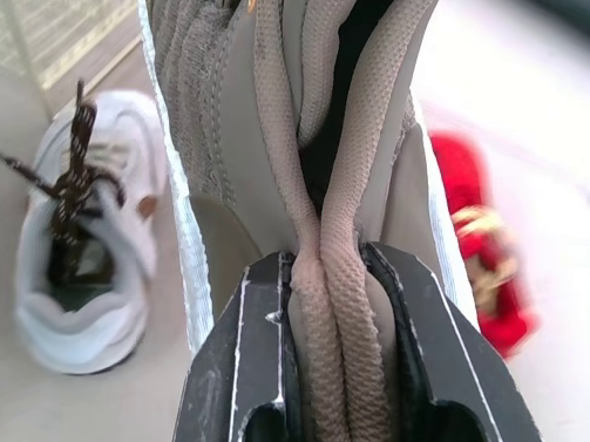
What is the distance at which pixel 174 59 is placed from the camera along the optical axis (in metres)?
0.122

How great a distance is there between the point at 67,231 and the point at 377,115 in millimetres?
183

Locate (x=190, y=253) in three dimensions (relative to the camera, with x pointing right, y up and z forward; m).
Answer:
(-0.029, -0.009, 0.124)

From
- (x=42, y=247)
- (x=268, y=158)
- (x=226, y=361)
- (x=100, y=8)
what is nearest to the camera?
(x=226, y=361)

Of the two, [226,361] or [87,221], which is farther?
[87,221]

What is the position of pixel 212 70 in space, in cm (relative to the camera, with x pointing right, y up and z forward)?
(-1.8, 3.2, 9.6)

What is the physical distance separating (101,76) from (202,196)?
25.2cm

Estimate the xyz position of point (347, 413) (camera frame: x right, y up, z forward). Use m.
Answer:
(0.007, -0.027, 0.065)

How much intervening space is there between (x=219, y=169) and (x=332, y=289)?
0.147 feet

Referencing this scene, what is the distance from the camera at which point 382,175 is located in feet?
0.272

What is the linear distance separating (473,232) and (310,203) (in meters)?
0.243

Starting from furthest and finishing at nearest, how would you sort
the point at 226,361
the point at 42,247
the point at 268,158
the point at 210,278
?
1. the point at 42,247
2. the point at 210,278
3. the point at 268,158
4. the point at 226,361

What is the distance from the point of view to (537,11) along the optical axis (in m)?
0.456

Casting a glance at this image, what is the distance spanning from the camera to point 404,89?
7.9cm

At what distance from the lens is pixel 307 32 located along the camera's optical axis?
0.075 metres

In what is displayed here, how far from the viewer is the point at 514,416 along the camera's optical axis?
0.057 metres

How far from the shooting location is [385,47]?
0.240 feet

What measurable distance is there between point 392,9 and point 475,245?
0.816ft

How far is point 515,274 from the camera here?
305mm

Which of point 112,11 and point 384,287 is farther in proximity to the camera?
point 112,11

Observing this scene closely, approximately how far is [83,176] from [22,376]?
10.8 centimetres

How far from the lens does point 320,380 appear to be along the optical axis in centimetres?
6.4

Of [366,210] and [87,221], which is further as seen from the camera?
[87,221]
